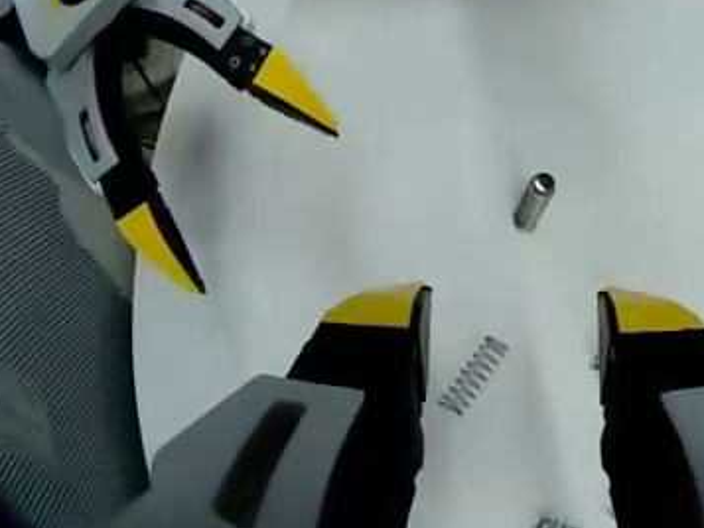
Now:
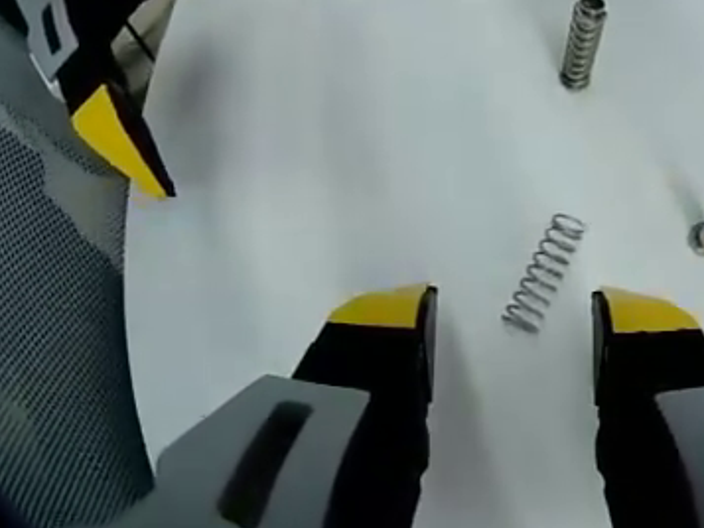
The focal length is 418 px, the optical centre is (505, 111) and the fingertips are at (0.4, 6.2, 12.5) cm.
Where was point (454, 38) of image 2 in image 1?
[432, 160]
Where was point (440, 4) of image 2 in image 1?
[425, 120]
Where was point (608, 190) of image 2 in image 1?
[534, 320]
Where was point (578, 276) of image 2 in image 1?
[499, 381]
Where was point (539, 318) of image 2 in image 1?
[465, 406]
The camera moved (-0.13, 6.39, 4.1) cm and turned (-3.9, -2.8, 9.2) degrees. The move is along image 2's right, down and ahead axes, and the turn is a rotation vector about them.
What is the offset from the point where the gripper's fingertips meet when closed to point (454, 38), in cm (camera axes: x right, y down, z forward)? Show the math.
Same point in image 1: (432, 160)
Lens distortion: small
With the camera's turn undone = (432, 160) rotated by (3.9, 2.8, -9.2) degrees = (460, 140)
Shift in y = 140 − 38 = 102 px
Pixels from centre = 140 − 111 = 29 px
Depth = (focal length × move down − pixels from centre × move ahead) ÷ shift = (418 × 6.39 − 29 × 4.1) ÷ 102 = (2671.02 − 118.9) ÷ 102 = 2552.12 ÷ 102 = 25.0 cm
Right of the camera = (x − centre x) × depth ÷ focal length = (454 − 505) × 25.0 ÷ 418 = -3.1 cm
Down from the camera = (y − centre y) × depth ÷ focal length = (38 − 111) × 25.0 ÷ 418 = -4.4 cm
Offset = (right, down, depth) − fingertips = (-3.1, -4.4, 25.0) − (0.4, 6.2, 12.5) = (-3.5, -10.6, 12.5) cm
Is that point where the fingertips would close? no
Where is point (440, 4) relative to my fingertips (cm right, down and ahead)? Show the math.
Same point in image 1: (425, 120)
Lens distortion: small
With the camera's turn undone = (425, 120) rotated by (3.9, 2.8, -9.2) degrees = (446, 103)
Shift in y = 103 − 4 = 99 px
Pixels from centre = 103 − 111 = -8 px
Depth = (focal length × move down − pixels from centre × move ahead) ÷ shift = (418 × 6.39 − (-8) × 4.1) ÷ 99 = (2671.02 − (-32.8)) ÷ 99 = 2703.82 ÷ 99 = 27.3 cm
Right of the camera ≈ -4.4 cm
Down from the camera ≈ -7.2 cm
Offset = (right, down, depth) − fingertips = (-4.4, -7.2, 27.3) − (0.4, 6.2, 12.5) = (-4.8, -13.4, 14.8) cm
Is that point where the fingertips would close? no
